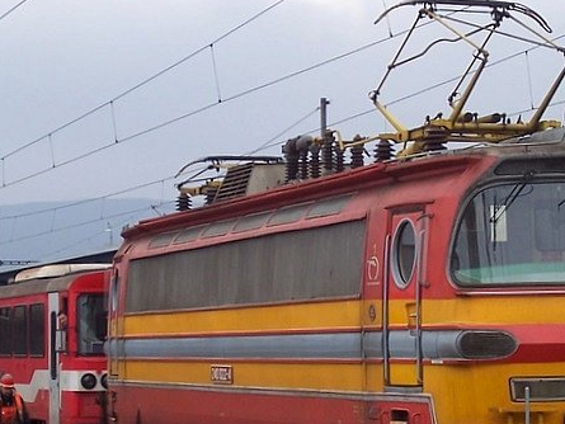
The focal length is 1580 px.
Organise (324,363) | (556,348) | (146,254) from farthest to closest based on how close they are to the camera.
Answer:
(146,254) → (324,363) → (556,348)

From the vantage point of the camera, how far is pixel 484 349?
11381 millimetres

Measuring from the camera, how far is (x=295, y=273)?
14421 mm

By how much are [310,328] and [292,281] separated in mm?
613

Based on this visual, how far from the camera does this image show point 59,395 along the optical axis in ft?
73.1

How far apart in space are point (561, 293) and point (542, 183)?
2.87 ft

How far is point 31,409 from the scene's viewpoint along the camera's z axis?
78.7ft

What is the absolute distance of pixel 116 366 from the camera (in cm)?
1958

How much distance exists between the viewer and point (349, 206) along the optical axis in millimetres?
13561

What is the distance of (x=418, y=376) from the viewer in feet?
39.4

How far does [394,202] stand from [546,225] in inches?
53.1

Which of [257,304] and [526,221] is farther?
[257,304]

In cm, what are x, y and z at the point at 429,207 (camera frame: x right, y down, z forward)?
(113, -3, 1211)

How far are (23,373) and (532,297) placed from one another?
46.4ft

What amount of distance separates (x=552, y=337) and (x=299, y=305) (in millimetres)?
3362

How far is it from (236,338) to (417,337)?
3.92m

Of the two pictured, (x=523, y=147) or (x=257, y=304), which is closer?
(x=523, y=147)

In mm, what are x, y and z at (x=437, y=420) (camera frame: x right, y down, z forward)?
(1153, 1555, 11732)

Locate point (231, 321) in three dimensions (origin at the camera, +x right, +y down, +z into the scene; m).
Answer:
(-0.51, 1.10, 15.83)

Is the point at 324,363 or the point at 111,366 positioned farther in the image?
the point at 111,366

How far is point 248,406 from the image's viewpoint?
15.4 meters

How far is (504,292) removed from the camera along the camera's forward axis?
11.6 metres

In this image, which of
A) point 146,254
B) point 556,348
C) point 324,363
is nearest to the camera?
point 556,348
